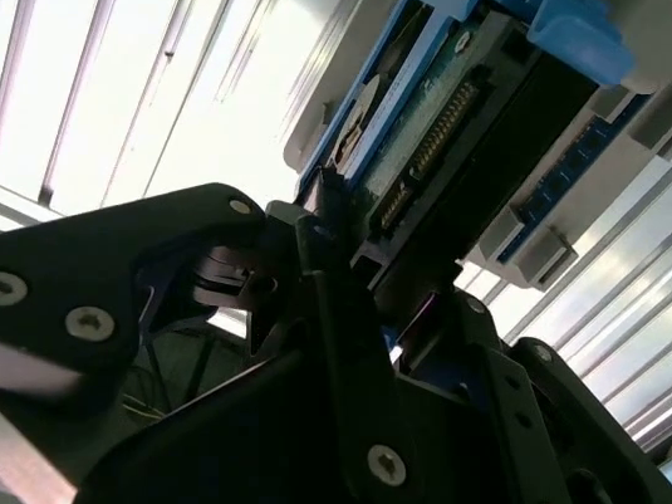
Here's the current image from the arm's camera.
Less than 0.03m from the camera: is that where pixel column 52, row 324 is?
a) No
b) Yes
a
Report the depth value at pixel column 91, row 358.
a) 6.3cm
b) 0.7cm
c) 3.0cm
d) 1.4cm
a
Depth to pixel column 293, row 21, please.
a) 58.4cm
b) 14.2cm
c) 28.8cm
c
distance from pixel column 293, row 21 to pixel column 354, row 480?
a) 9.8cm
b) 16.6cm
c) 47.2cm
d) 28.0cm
d
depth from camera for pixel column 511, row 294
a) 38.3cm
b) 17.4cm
a
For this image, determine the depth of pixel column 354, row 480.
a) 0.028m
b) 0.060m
b
